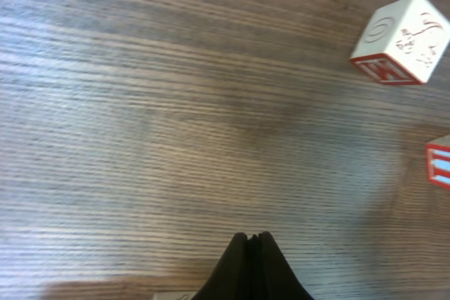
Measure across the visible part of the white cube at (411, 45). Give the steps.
Real size ≈ 3.9 cm
Edge pixels: (370, 22), (439, 61)
Size in pixels = √((439 - 370)² + (61 - 22)²) = 79 px
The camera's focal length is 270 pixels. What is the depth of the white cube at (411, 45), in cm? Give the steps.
Distance from the camera = focal length × real size / size in pixels = 270 × 3.9 / 79 = 13.3 cm
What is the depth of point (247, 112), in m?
0.14
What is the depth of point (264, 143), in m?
0.15
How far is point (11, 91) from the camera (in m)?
0.11
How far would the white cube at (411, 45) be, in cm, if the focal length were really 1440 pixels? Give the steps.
Distance from the camera = focal length × real size / size in pixels = 1440 × 3.9 / 79 = 71.1 cm
